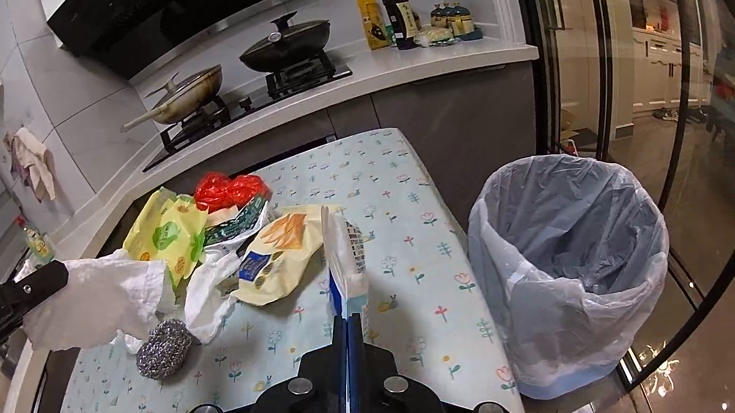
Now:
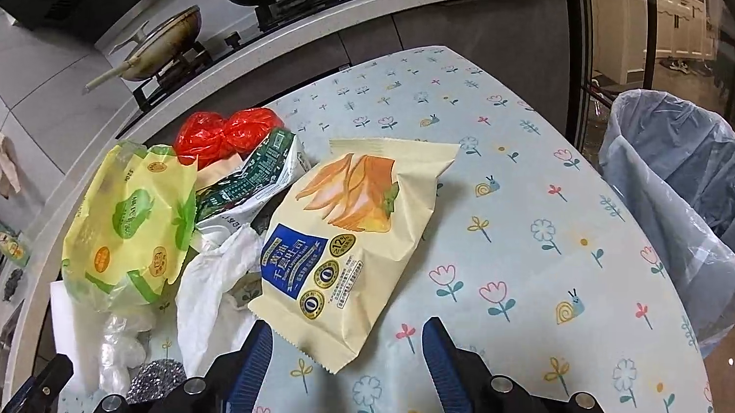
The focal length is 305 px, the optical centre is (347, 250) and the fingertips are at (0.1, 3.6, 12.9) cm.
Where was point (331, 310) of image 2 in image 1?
[267, 282]
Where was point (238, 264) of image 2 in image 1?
[224, 271]
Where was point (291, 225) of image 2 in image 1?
[256, 251]
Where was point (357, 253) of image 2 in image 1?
[282, 257]
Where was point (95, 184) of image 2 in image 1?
[143, 214]
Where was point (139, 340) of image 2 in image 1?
[157, 316]
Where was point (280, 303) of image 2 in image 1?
[245, 288]
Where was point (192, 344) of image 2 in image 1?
[192, 310]
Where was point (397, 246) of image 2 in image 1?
[302, 254]
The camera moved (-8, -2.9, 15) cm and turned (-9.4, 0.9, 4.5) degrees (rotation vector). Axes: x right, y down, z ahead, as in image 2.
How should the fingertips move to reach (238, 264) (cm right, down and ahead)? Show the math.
Same point in image 1: (224, 271)
Lens distortion: small
With the camera's turn undone = (224, 271) rotated by (9.4, -0.9, -4.5) degrees = (219, 231)
Parallax in y = 231 - 264 = -33 px
Pixels from centre = 231 - 250 = -19 px
Depth = (focal length * move down - pixels from centre * move ahead) / parallax = (305 * (-2.9) - (-19) * 15) / (-33) = (-884.5 - (-285)) / (-33) = -599.5 / (-33) = 18.2 cm
Right of the camera ~ -6.8 cm
Down from the camera ~ 0.9 cm
Offset = (right, down, depth) - fingertips = (-6.8, 0.9, 18.2) - (0.1, 3.6, 12.9) = (-6.9, -2.7, 5.3) cm
If I closed now, would that point be between the fingertips? no
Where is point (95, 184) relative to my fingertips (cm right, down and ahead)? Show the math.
Same point in image 1: (143, 214)
Lens distortion: too large to triangulate
Depth ~ 18.9 cm
Right of the camera ~ -21.5 cm
Down from the camera ~ -5.6 cm
Offset = (right, down, depth) - fingertips = (-21.5, -5.6, 18.9) - (0.1, 3.6, 12.9) = (-21.6, -9.2, 6.0) cm
If I closed now, would that point be between the fingertips? no
